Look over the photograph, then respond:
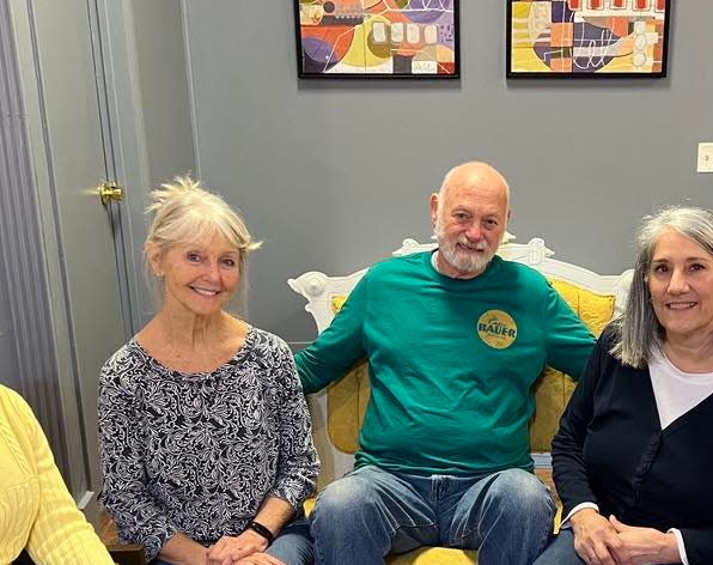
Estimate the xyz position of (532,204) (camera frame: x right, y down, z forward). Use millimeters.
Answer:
(717, -317, 4157)

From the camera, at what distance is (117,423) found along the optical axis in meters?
1.96

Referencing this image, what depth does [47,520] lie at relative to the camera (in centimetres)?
174

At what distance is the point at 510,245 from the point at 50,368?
1304 millimetres

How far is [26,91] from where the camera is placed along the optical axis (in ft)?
8.89

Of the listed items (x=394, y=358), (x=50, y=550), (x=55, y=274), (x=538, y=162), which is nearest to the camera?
(x=50, y=550)

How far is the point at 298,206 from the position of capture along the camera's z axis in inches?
166

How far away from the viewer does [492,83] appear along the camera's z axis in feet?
13.3

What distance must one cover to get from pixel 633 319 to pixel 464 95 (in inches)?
90.1

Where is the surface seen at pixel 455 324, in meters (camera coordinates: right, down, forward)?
(0.22, 0.09, 2.23)

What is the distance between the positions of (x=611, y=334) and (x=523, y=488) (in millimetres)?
359

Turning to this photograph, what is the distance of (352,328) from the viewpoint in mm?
2337

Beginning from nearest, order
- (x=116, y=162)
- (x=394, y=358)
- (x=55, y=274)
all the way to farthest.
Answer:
(x=394, y=358) < (x=55, y=274) < (x=116, y=162)

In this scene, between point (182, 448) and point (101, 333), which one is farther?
point (101, 333)

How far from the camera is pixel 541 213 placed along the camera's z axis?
417 centimetres

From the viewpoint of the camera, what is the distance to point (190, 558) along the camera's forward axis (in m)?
1.92

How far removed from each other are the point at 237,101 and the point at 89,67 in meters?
0.88

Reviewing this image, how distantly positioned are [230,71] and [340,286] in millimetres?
1692

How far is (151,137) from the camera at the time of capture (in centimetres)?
361

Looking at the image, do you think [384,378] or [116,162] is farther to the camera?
[116,162]

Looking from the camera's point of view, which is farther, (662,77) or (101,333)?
(662,77)

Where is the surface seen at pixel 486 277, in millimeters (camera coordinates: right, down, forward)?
(286, -11, 2252)

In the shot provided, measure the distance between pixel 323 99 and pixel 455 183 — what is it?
6.59ft
